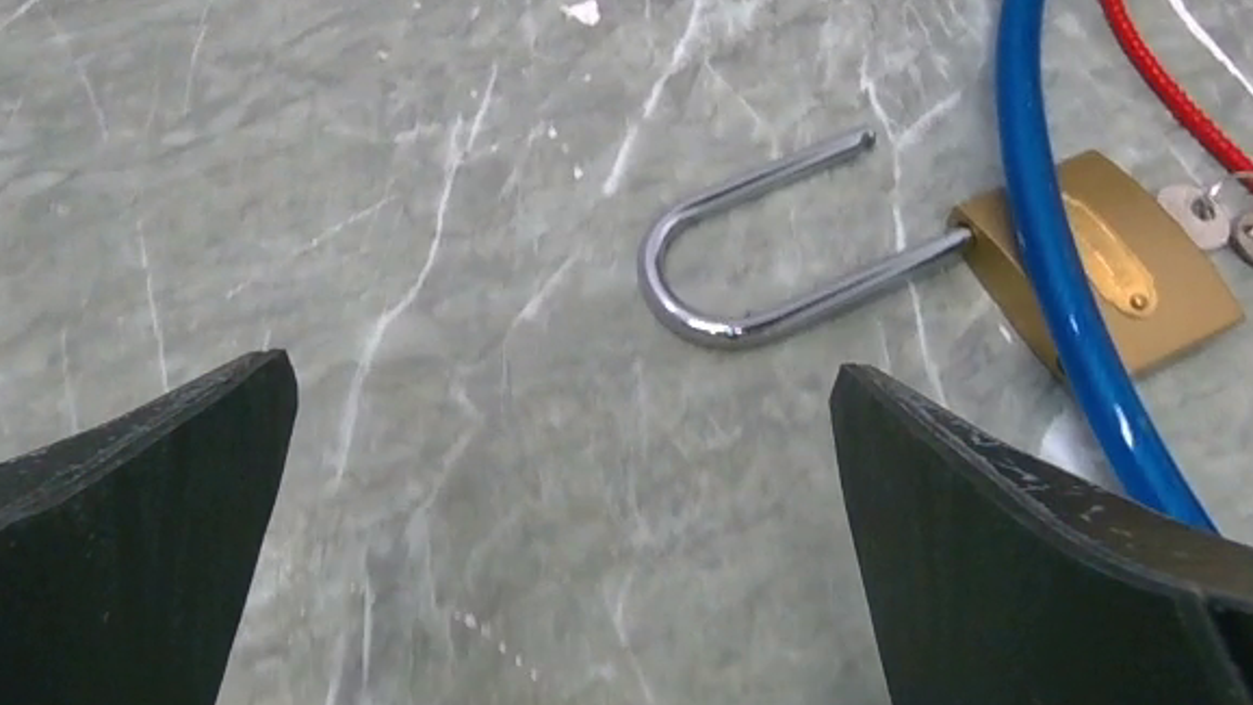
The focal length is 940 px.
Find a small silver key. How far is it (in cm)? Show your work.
Position in the image: (1186, 200)
Edges: (1171, 187), (1228, 244)
Size in pixels = sqrt((1228 - 1171)^2 + (244 - 187)^2) = 81 px
Actual size ≈ 2.0 cm
Distance from the camera = focal length * actual size / size in pixels = 940 * 2.0 / 81 = 23.2 cm
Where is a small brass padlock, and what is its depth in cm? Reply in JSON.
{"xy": [1167, 298], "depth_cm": 22.4}
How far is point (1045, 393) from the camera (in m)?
0.23
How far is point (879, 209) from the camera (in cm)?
25.4
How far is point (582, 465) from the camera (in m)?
0.22
